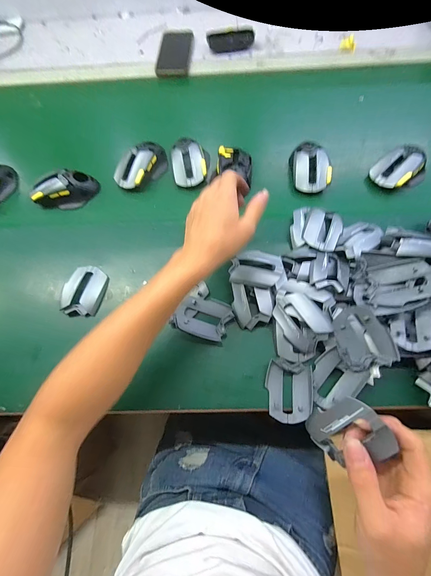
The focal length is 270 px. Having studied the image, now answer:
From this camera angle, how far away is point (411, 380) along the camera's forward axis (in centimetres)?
36.6

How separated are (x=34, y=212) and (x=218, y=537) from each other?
60.6cm

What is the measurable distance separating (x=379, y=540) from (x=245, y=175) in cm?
47.8

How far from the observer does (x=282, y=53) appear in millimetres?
626

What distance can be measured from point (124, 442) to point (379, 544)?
92.0 centimetres

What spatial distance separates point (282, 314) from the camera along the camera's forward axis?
1.257ft

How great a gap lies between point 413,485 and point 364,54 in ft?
2.672

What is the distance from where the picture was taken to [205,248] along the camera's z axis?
300 mm

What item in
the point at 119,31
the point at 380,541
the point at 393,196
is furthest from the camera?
the point at 119,31

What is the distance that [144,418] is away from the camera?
98.3 centimetres

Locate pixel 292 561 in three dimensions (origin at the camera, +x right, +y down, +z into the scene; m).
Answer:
(0.097, 0.346, 0.343)

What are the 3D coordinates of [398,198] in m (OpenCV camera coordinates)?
(0.322, -0.158, 0.476)

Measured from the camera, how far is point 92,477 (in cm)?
87.6

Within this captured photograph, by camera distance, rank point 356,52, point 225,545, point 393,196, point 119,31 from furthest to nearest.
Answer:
point 119,31
point 356,52
point 393,196
point 225,545

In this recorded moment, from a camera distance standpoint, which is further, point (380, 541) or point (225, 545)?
point (225, 545)

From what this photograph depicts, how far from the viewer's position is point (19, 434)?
0.812 ft

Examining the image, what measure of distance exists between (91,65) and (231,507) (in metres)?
0.930

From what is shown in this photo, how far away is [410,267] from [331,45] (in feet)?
1.942

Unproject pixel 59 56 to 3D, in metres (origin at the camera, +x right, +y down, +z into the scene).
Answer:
(-0.377, -0.558, 0.653)

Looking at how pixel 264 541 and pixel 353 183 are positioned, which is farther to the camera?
pixel 353 183

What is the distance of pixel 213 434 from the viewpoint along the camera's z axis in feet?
1.684

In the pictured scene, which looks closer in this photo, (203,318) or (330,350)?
(330,350)

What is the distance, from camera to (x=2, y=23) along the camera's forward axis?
27.87 inches
